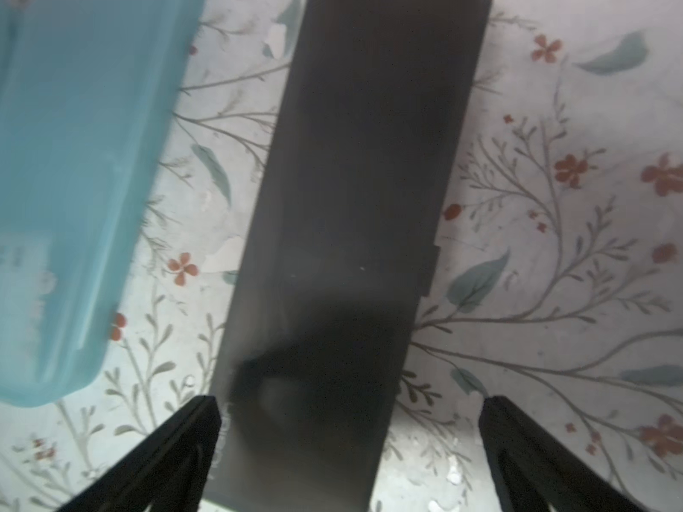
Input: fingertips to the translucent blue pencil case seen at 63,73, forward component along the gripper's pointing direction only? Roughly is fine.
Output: 0.10 m
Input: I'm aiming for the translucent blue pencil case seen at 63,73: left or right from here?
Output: Left
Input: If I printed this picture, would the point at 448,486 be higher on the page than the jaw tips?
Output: No
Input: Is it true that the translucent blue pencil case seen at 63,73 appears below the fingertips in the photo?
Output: No
